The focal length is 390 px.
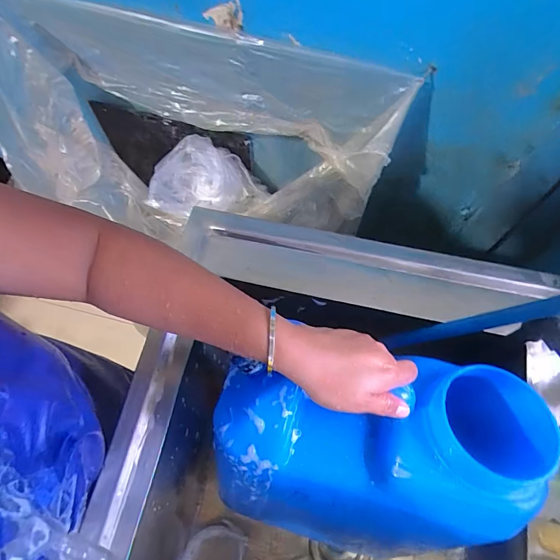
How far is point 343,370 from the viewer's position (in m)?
0.316

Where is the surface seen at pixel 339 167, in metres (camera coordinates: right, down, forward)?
(0.093, -0.172, 0.598)

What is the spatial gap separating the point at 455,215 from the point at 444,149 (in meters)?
0.139

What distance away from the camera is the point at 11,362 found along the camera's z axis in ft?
0.884

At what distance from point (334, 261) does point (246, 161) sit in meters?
0.319

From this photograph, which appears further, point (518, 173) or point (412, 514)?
point (518, 173)

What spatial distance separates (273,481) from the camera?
0.387 meters

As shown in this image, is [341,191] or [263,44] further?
[341,191]

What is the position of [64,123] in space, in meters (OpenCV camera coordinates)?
(-0.339, -0.246, 0.625)

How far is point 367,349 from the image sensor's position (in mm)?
337

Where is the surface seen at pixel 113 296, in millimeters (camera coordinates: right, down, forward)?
(-148, 16, 346)

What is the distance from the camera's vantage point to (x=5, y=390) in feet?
0.829

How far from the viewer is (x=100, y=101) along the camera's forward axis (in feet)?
2.321

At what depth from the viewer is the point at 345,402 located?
12.47 inches

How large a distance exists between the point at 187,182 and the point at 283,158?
181 millimetres

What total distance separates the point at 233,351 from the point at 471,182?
531 millimetres

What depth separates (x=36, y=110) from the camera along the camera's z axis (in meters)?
0.607

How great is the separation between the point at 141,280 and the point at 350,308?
0.293 meters

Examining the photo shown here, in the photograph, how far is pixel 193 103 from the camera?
2.162 feet

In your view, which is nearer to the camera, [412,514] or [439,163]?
[412,514]

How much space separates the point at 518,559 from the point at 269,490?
0.507 m

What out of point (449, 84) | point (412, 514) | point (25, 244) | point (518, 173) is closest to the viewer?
point (25, 244)

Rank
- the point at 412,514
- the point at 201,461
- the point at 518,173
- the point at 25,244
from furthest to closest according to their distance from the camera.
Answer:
the point at 201,461 > the point at 518,173 > the point at 412,514 > the point at 25,244
